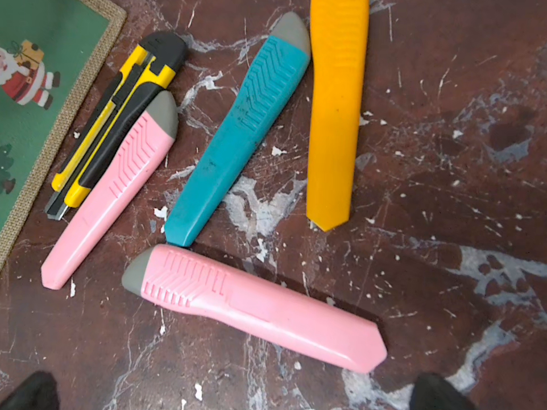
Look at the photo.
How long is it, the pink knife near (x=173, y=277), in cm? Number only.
15.4
